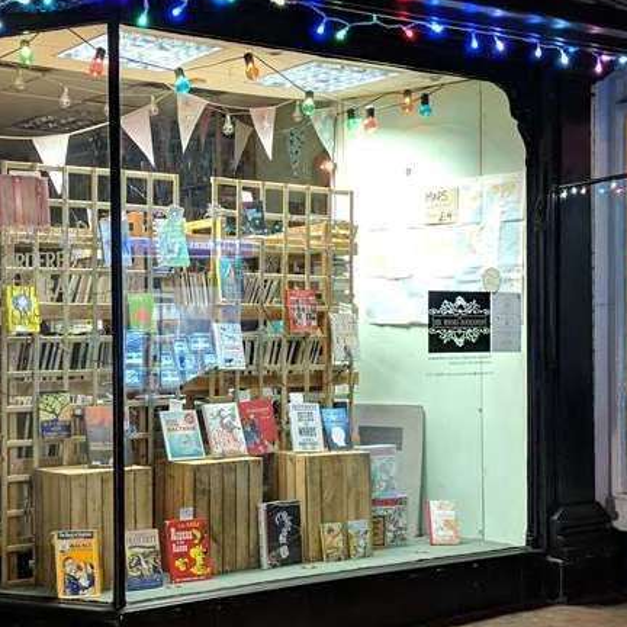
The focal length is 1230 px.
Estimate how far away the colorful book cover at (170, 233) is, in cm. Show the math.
Edge pixels: (170, 206), (176, 269)
Actual size ≈ 35.5 cm
Size in pixels = √((176 - 170)² + (269 - 206)²) = 63 px
Depth = focal length × actual size / size in pixels = 1230 × 35.5 / 63 = 693.1 cm
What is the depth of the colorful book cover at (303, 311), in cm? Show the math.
Edge pixels: (301, 287), (301, 335)
Actual size ≈ 29.5 cm
Size in pixels = 335 - 287 = 48 px
Depth = focal length × actual size / size in pixels = 1230 × 29.5 / 48 = 755.9 cm
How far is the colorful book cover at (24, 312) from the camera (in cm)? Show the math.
Edge pixels: (22, 285), (22, 334)
Actual size ≈ 26.9 cm
Size in pixels = 334 - 285 = 49 px
Depth = focal length × actual size / size in pixels = 1230 × 26.9 / 49 = 675.2 cm
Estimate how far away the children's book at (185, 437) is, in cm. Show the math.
Edge pixels: (177, 406), (187, 460)
Actual size ≈ 31.2 cm
Size in pixels = √((187 - 177)² + (460 - 406)²) = 55 px
Depth = focal length × actual size / size in pixels = 1230 × 31.2 / 55 = 697.7 cm
